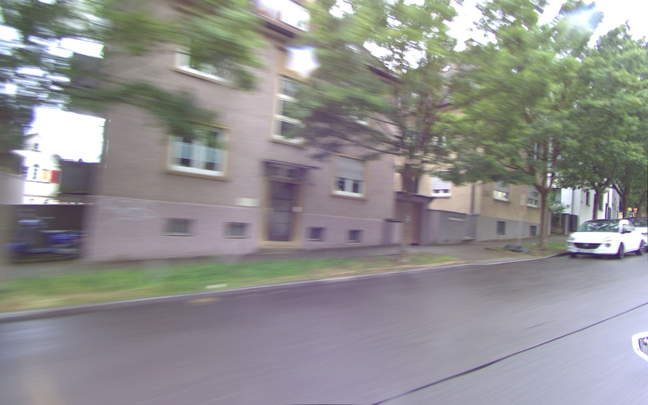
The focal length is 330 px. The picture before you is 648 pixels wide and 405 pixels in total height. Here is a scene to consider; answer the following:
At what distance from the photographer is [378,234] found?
14.8 meters

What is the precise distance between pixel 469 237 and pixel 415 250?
7051 millimetres

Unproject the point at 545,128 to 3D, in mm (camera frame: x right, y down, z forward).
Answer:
(8102, -2700, 12279)

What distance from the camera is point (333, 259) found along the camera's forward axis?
9.81m

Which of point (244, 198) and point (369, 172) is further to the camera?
point (369, 172)

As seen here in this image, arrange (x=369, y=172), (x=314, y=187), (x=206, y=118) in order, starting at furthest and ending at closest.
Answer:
(x=369, y=172), (x=314, y=187), (x=206, y=118)

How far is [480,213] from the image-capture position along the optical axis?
18.6 m

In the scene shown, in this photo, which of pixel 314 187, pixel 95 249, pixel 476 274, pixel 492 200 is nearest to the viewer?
pixel 476 274

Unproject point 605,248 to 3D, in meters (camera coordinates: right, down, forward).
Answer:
(10.53, 1.56, 12.52)

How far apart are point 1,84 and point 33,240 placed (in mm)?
5951

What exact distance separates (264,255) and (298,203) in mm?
2547

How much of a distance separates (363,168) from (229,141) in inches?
232

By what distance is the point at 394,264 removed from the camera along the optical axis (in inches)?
380

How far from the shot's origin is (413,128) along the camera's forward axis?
943 cm

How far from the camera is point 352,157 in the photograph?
46.4 ft

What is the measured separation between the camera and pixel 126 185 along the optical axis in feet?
31.1

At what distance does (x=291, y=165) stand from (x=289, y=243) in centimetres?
285

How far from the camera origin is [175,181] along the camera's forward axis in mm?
10183

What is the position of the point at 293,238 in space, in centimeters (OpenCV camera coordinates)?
(-126, 120, 1255)

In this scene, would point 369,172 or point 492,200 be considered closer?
point 369,172

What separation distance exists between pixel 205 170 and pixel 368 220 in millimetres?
7065

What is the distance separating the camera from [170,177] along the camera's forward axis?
10.1 meters

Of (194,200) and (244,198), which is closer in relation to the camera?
(194,200)
